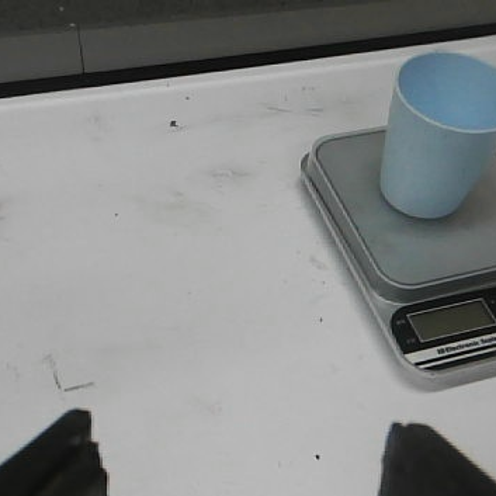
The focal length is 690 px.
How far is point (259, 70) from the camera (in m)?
0.609
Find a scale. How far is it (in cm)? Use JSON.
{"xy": [475, 295], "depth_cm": 44.0}
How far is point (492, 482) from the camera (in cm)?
9.3
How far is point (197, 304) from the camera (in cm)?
44.5
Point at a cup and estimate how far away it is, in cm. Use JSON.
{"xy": [457, 104], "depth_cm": 44.3}
